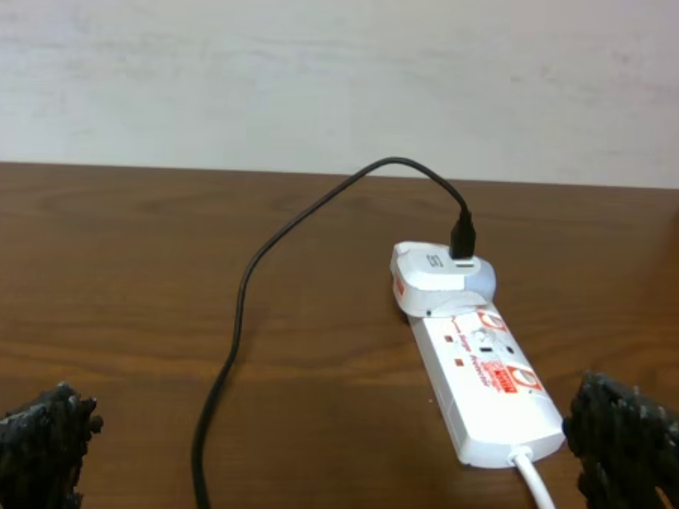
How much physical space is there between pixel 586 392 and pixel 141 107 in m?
0.570

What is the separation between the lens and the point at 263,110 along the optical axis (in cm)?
56.8

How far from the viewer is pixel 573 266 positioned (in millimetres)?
477

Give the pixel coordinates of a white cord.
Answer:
(537, 485)

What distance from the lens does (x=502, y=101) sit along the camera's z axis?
0.592m

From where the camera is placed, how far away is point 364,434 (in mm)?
289

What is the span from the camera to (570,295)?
436mm

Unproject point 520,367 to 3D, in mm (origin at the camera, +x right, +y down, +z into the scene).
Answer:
(114, 71, 315)

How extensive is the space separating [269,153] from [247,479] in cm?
41.9

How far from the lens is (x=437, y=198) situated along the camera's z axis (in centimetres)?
58.3

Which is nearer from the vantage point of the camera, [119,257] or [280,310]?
[280,310]

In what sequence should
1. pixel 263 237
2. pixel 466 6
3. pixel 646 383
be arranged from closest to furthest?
pixel 646 383 < pixel 263 237 < pixel 466 6

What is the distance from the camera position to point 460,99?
0.585 metres

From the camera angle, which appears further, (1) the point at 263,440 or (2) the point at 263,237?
(2) the point at 263,237

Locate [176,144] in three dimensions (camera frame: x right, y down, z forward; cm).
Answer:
(-19.8, -13.3, 57.9)

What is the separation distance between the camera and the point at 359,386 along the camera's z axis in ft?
1.053

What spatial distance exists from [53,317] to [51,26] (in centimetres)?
34.1

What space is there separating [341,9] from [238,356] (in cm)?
39.0
